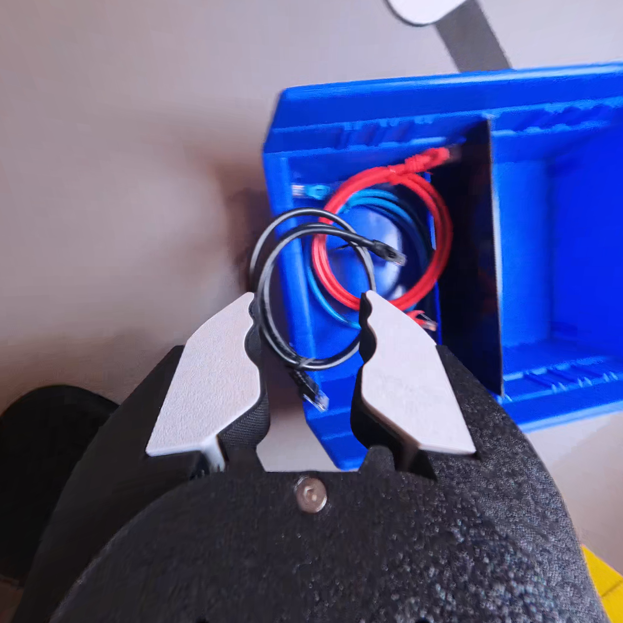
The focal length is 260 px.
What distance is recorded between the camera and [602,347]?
0.242 metres

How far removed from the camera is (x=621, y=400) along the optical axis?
0.594 feet

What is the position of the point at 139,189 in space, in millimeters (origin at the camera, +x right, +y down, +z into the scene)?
(-144, -102, 219)

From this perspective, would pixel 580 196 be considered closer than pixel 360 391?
No

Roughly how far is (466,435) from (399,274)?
20.6 cm

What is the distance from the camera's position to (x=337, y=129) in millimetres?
162

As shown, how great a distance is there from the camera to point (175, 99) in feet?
0.700

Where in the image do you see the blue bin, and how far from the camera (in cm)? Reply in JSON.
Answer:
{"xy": [421, 104], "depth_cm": 15.3}

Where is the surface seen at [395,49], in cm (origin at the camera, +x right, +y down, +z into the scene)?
(7.4, -22.9, 22.9)

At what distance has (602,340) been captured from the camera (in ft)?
0.792

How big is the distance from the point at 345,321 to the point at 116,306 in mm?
202

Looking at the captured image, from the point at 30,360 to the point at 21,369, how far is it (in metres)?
0.011

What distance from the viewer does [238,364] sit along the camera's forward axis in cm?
8.4

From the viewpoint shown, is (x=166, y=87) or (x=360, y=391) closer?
(x=360, y=391)

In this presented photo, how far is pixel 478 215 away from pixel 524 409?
144 millimetres

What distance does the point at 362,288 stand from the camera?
25.1 cm

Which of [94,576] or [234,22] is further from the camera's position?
[234,22]

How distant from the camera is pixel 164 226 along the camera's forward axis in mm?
225

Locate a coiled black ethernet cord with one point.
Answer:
(379,247)

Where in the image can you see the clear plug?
[313,397]
